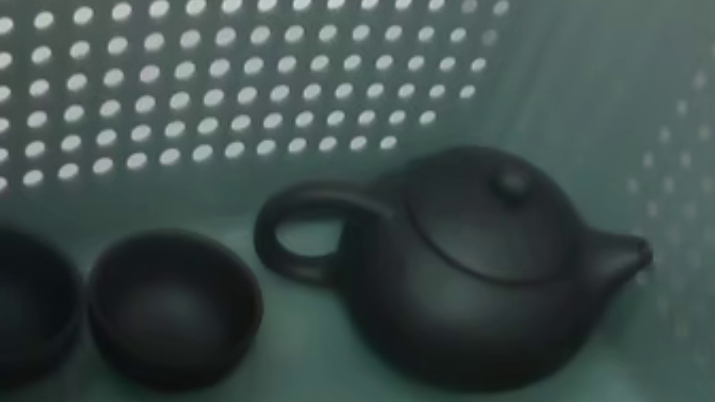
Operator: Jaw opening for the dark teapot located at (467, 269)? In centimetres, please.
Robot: Side to side, the width of the dark teapot located at (467, 269) is about 8.5 centimeters.
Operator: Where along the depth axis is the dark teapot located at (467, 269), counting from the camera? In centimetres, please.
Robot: From the viewpoint of this photo, the dark teapot located at (467, 269) is 36.2 centimeters away.
